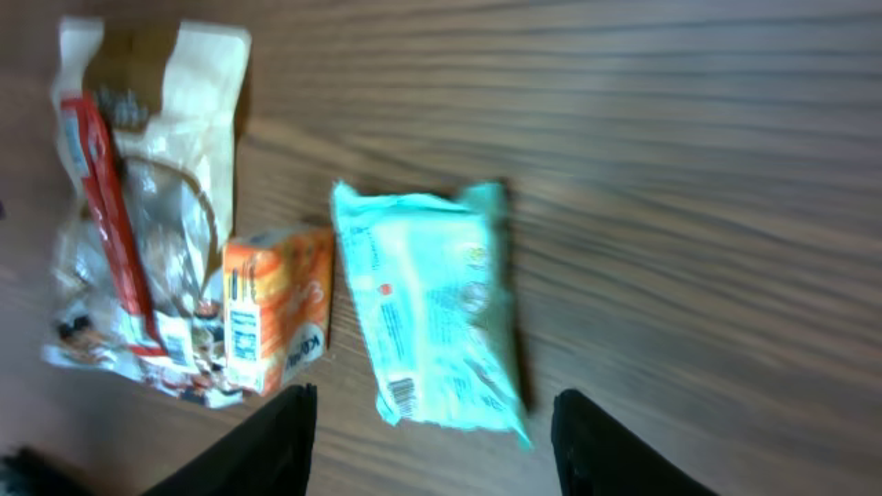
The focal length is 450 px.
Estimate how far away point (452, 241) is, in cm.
17.6
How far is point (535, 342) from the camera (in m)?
0.203
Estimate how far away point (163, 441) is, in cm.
34.5
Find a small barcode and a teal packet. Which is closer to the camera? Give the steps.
Small barcode: at (403, 391), depth: about 21.1 cm
Teal packet: at (421, 240), depth: about 18.0 cm
Comparison: 18.0 < 21.1
Closer to the camera: teal packet
